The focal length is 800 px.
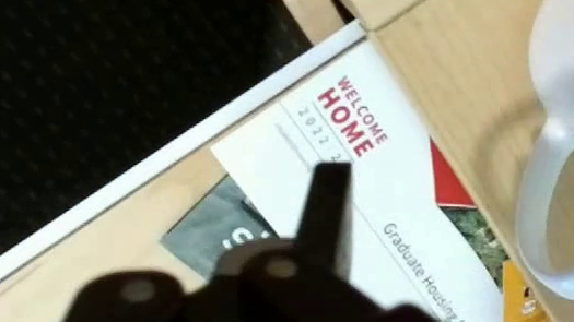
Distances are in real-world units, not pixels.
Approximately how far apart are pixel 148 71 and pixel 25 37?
5.80 inches

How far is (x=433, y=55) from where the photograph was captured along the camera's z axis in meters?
0.31

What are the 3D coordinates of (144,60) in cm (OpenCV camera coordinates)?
(-17.8, -13.1, 107.4)

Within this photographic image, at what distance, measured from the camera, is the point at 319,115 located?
1.124ft

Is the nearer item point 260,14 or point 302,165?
point 302,165

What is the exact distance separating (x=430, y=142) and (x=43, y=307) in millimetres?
178

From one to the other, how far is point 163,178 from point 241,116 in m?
0.04

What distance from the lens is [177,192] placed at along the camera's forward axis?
35.4 cm

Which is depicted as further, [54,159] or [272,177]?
[54,159]

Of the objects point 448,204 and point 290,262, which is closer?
point 290,262

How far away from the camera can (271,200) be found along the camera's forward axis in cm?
35.4

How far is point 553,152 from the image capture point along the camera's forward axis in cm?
30.1

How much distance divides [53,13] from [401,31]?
2.690 ft

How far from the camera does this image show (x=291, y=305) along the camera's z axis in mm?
109

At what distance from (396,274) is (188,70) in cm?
74.9

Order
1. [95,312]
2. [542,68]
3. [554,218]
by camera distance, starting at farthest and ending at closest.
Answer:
[554,218], [542,68], [95,312]

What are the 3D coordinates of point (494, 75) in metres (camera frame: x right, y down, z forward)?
(0.083, -0.034, 0.312)

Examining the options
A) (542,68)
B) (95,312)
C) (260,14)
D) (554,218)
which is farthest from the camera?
(260,14)

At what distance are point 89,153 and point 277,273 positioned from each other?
3.377 ft

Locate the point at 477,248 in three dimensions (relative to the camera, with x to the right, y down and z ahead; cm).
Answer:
(9.0, 4.2, 37.6)

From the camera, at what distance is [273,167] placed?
349 mm

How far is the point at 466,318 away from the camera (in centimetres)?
39.1

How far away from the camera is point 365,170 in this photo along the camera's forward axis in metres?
0.35
